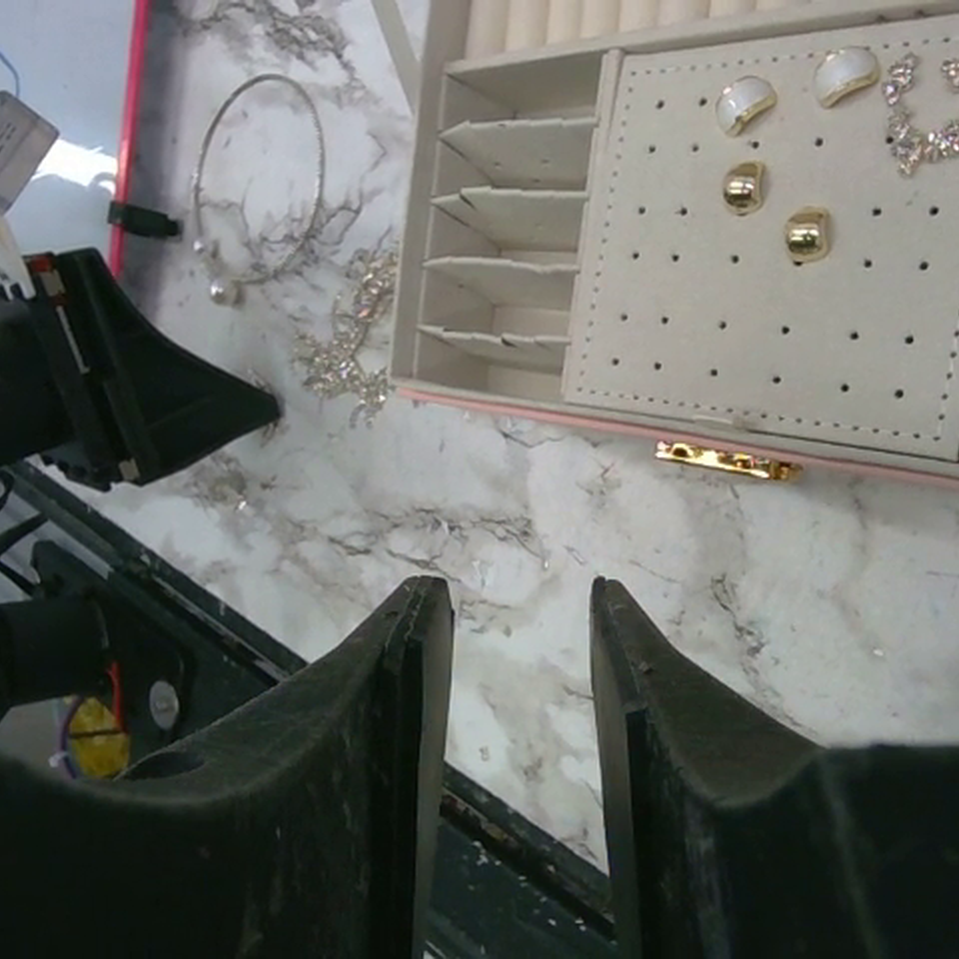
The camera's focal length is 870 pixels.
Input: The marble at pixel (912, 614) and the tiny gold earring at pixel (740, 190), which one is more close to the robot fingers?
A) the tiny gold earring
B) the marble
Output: A) the tiny gold earring
